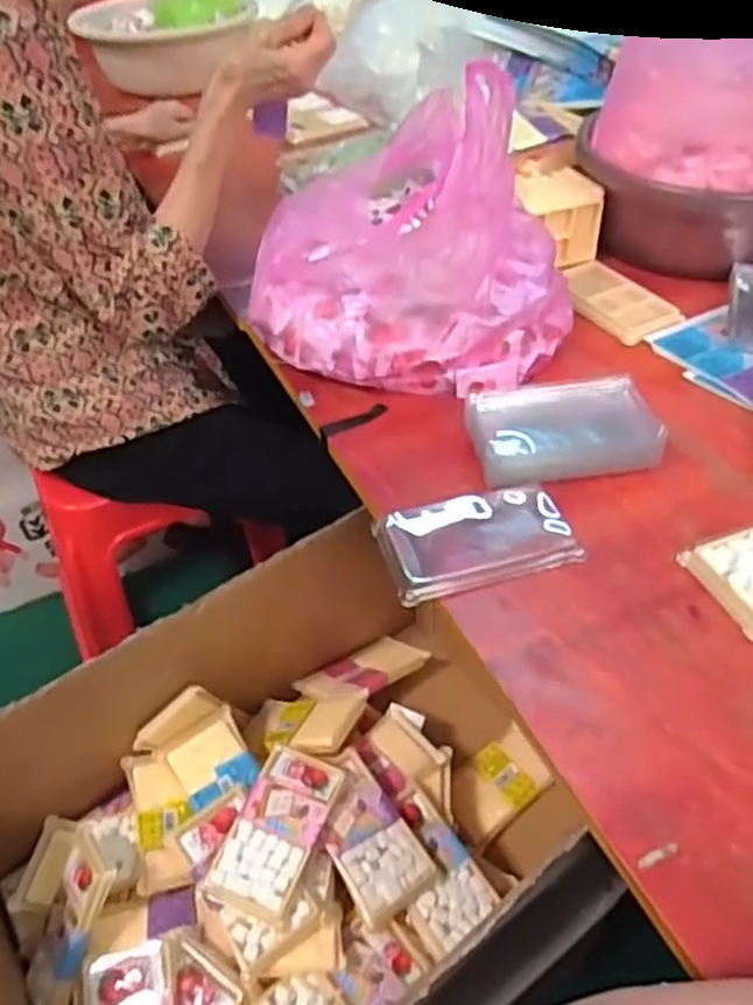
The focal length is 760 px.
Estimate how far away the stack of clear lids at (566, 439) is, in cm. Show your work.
Opposite edges: (471, 443), (659, 419)
Actual span ~ 15.4 cm
Apparent span = sqrt((659 - 471)**2 + (443 - 419)**2) = 190 px
Depth = focal length * actual span / apparent span = 760 * 15.4 / 190 = 61.6 cm
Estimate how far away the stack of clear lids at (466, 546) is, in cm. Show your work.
Opposite edges: (387, 567), (564, 518)
Actual span ~ 13.5 cm
Apparent span = sqrt((564 - 387)**2 + (567 - 518)**2) = 184 px
Depth = focal length * actual span / apparent span = 760 * 13.5 / 184 = 55.8 cm
